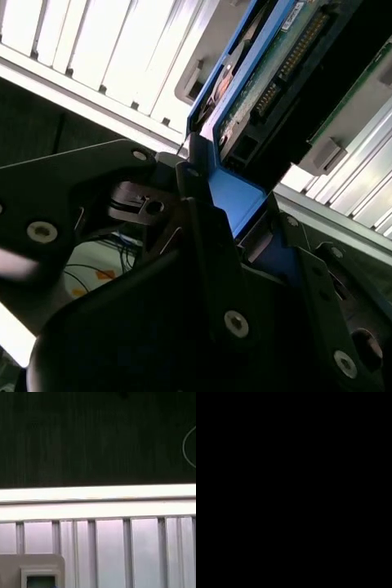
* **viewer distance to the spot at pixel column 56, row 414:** 1.24 metres
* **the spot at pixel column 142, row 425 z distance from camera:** 1.31 metres
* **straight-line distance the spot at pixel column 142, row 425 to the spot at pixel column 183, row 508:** 0.93 metres
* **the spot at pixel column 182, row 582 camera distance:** 0.41 metres
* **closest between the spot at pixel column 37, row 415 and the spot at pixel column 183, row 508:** The spot at pixel column 183, row 508
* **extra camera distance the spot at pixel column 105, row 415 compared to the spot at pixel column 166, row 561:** 0.88 metres
